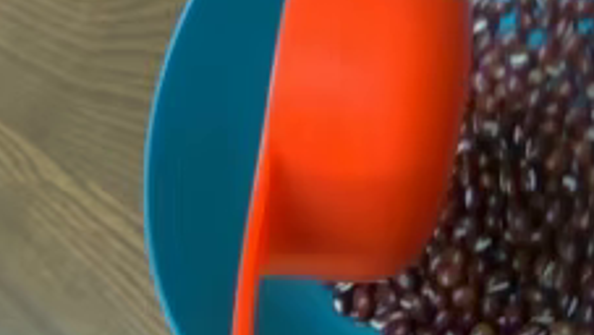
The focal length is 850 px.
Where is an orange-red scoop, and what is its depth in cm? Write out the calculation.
Position in the image: (370, 43)
Endpoints: (260, 155), (446, 187)
Size in pixels = √((446 - 260)² + (187 - 155)²) = 189 px
Real size ≈ 3.3 cm
Depth = focal length × real size / size in pixels = 850 × 3.3 / 189 = 14.8 cm
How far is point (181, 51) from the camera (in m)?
0.255
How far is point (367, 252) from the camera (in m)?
0.147
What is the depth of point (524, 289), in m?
0.220
